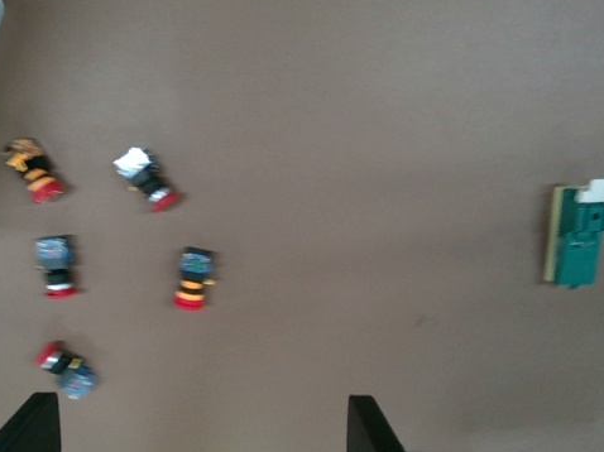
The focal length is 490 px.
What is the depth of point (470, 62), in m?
0.576
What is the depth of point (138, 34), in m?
0.575
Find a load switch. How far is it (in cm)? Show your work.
Pixel: (581, 236)
Endpoints: (573, 289), (586, 184)
Span in the image = √((586 - 573)² + (289 - 184)²) = 106 px
Actual span ≈ 13.2 cm
Distance = focal length × actual span / span in the image = 490 × 13.2 / 106 = 61.0 cm
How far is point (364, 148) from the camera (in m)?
0.599
